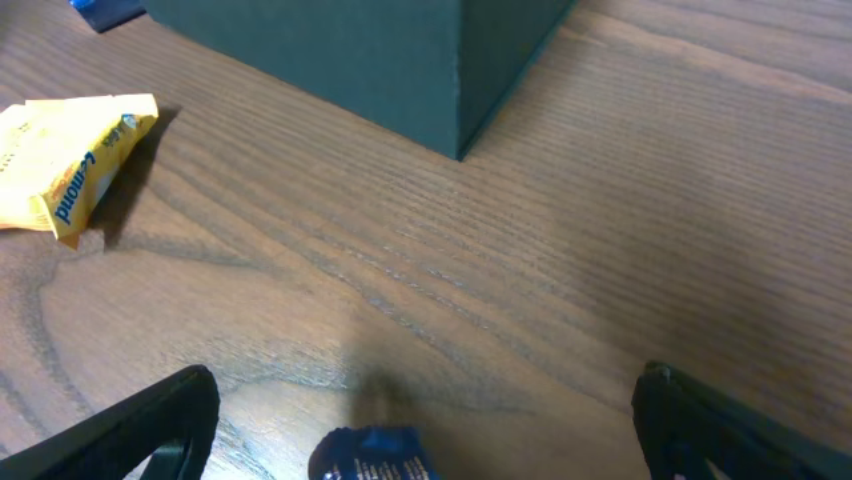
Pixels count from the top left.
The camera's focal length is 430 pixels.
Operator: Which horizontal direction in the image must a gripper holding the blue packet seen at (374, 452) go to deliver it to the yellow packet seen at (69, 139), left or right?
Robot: left
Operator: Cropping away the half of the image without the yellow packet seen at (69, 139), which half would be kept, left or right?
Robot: left
